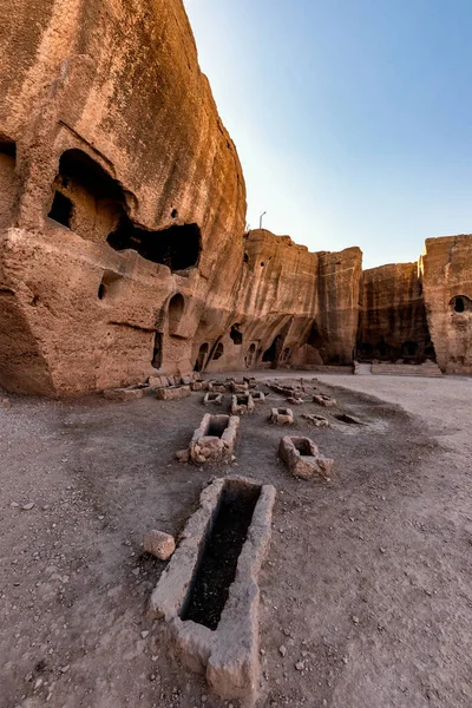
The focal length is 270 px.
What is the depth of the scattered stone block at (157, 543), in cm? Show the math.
Edge pixels: (143, 539), (174, 550)
Actual size: about 30.2 cm
Size in the image = sqrt((174 - 143)^2 + (550 - 539)^2) = 33 px
Distance from the camera = focal length * actual size / size in the image = 270 * 30.2 / 33 = 247.1 cm
